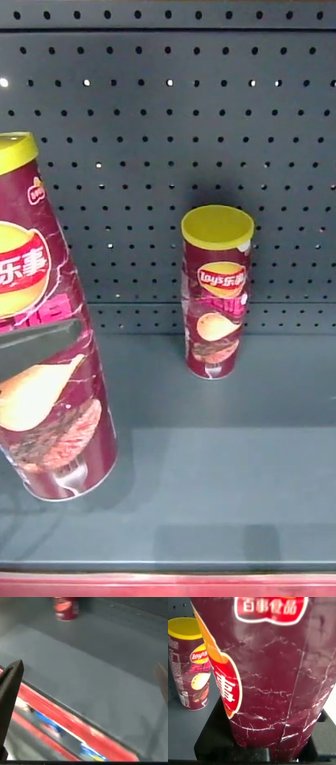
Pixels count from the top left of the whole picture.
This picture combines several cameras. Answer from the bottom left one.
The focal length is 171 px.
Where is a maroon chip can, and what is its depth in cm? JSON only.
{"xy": [65, 598], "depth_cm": 42.0}
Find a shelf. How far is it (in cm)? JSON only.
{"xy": [110, 645], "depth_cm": 38.9}
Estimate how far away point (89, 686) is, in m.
0.330
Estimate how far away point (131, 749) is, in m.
0.263
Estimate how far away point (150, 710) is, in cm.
29.9
